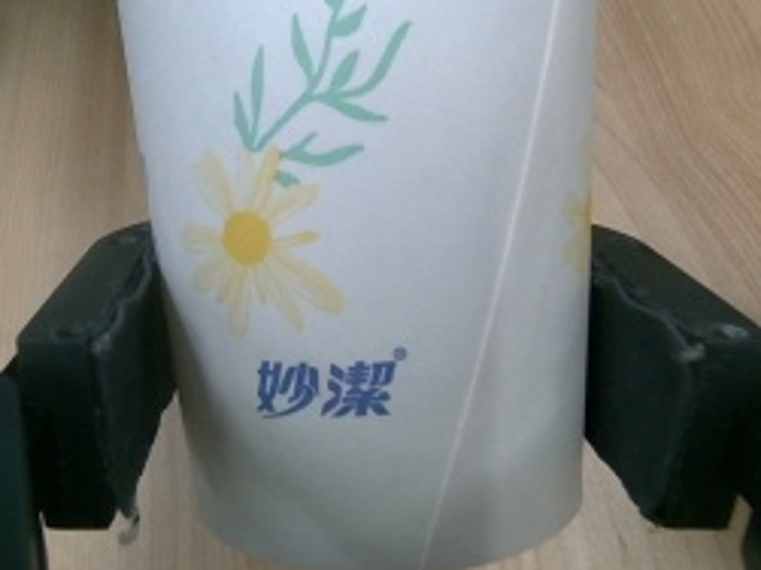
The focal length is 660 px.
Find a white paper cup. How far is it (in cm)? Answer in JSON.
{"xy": [356, 7], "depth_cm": 6.3}
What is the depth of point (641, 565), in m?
0.153
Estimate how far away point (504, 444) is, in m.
0.075
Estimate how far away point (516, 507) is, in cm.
7.8
